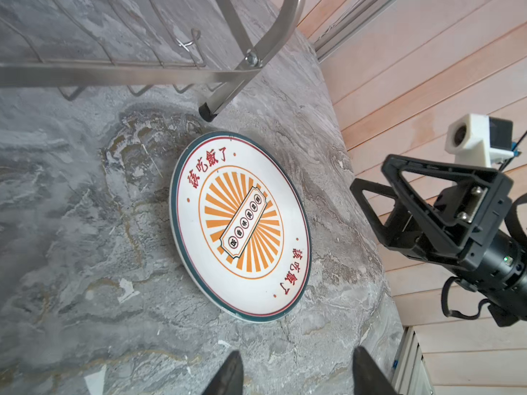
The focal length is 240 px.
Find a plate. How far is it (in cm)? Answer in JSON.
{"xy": [240, 229], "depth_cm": 23.7}
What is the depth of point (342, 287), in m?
0.377
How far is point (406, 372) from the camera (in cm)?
48.8
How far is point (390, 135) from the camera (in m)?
0.578
